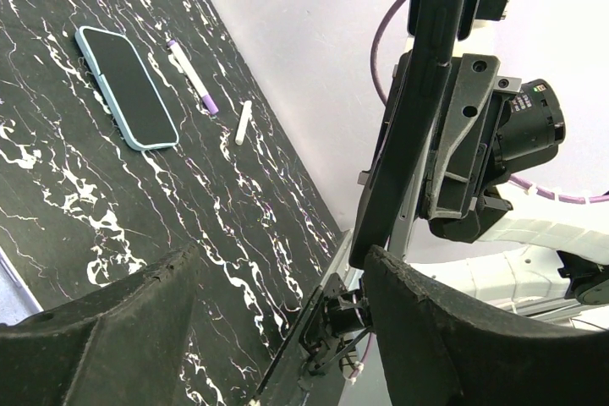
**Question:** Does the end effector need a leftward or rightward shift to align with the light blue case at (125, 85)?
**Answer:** My answer: left.

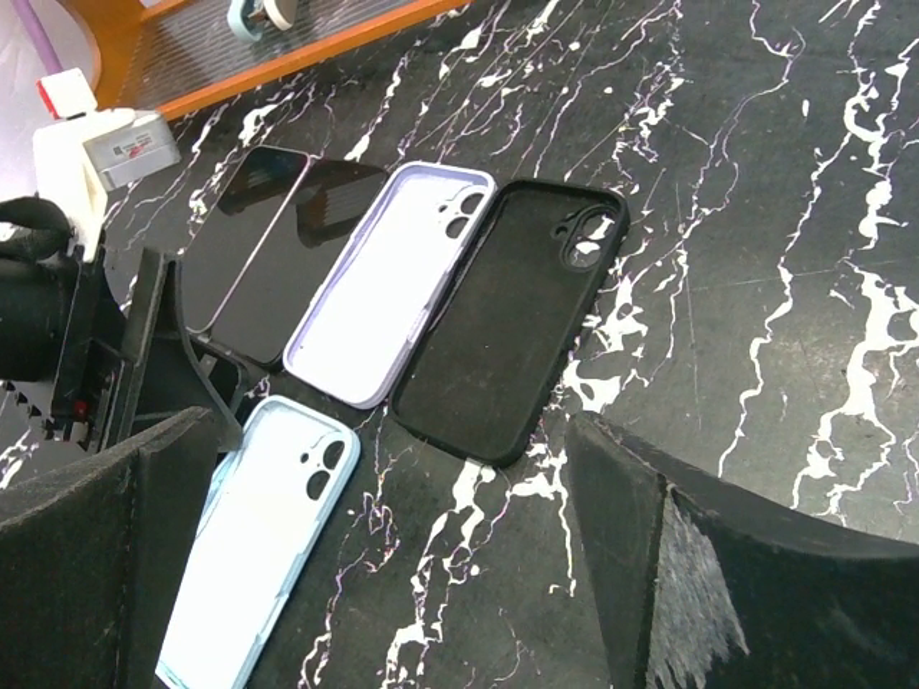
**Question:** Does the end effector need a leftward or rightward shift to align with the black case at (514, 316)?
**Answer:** My answer: right.

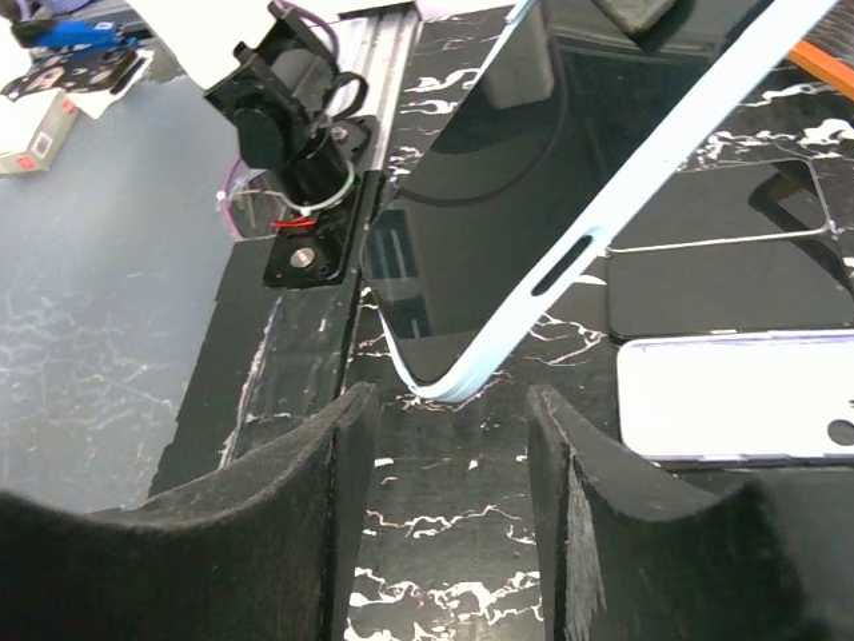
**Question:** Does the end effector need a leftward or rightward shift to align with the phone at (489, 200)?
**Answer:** My answer: right.

